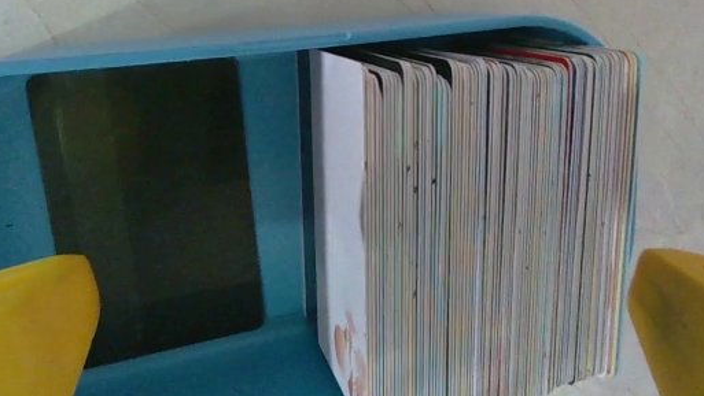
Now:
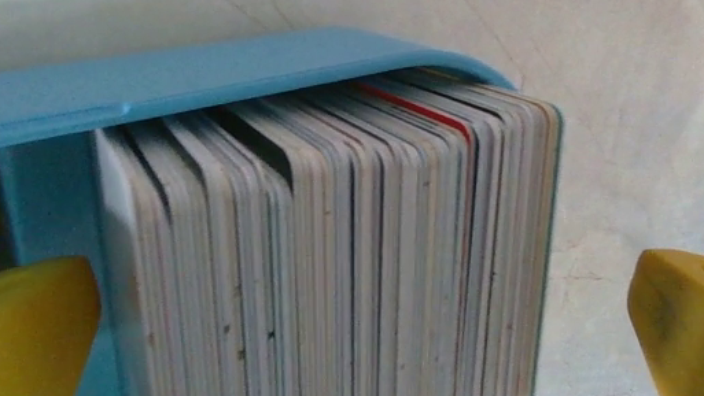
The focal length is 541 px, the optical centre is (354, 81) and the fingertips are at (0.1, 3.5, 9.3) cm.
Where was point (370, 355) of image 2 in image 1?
[497, 215]
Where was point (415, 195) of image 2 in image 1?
[530, 101]
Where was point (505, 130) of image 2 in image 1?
[596, 66]
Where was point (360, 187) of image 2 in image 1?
[493, 89]
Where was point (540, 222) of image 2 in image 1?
[625, 144]
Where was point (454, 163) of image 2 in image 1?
[558, 84]
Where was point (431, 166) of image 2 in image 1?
[542, 83]
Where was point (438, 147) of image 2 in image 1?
[547, 72]
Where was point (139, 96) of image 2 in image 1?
[352, 33]
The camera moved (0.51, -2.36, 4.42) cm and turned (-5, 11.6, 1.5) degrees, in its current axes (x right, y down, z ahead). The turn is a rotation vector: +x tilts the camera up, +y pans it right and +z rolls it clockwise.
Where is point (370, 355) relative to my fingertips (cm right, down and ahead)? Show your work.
In image 1: (497, 215)
Lens distortion: small
Corrected for the turn = (497, 215) rotated by (5, -11.6, -1.5) degrees = (385, 160)
Disparity in y = 160 − 355 = -195 px
Pixels from centre = 160 − 81 = 79 px
Depth = (focal length × move down − pixels from centre × move ahead) ÷ disparity = (541 × (-2.36) − 79 × 4.42) ÷ (-195) = (-1276.76 − 349.18) ÷ (-195) = -1625.94 ÷ (-195) = 8.3 cm
Right of the camera = (x − centre x) × depth ÷ focal length = (370 − 354) × 8.3 ÷ 541 = 0.2 cm
Down from the camera = (y − centre y) × depth ÷ focal length = (355 − 81) × 8.3 ÷ 541 = 4.2 cm
Offset = (right, down, depth) − fingertips = (0.2, 4.2, 8.3) − (0.1, 3.5, 9.3) = (0.1, 0.7, -1.0) cm
Between the fingers? yes
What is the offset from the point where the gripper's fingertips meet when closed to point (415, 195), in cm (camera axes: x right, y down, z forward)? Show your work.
In image 1: (530, 101)
Lens distortion: small
Corrected for the turn = (530, 101) rotated by (5, -11.6, -1.5) degrees = (415, 51)
Disparity in y = 51 − 195 = -144 px
Pixels from centre = 51 − 81 = -30 px
Depth = (focal length × move down − pixels from centre × move ahead) ÷ disparity = (541 × (-2.36) − (-30) × 4.42) ÷ (-144) = (-1276.76 − (-132.6)) ÷ (-144) = -1144.16 ÷ (-144) = 7.9 cm
Right of the camera = (x − centre x) × depth ÷ focal length = (415 − 354) × 7.9 ÷ 541 = 0.9 cm
Down from the camera = (y − centre y) × depth ÷ focal length = (195 − 81) × 7.9 ÷ 541 = 1.7 cm
Offset = (right, down, depth) − fingertips = (0.9, 1.7, 7.9) − (0.1, 3.5, 9.3) = (0.8, -1.8, -1.4) cm
Between the fingers? no
